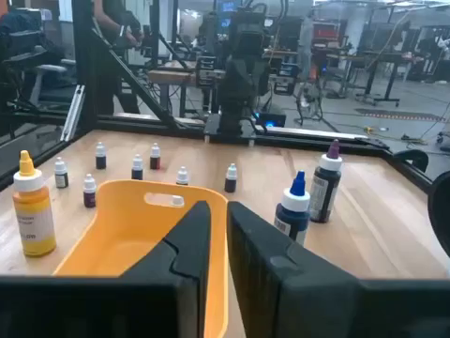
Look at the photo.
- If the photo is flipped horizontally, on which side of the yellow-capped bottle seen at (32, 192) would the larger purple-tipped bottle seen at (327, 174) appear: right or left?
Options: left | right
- left
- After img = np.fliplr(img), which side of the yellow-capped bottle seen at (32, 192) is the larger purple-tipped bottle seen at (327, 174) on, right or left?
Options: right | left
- left
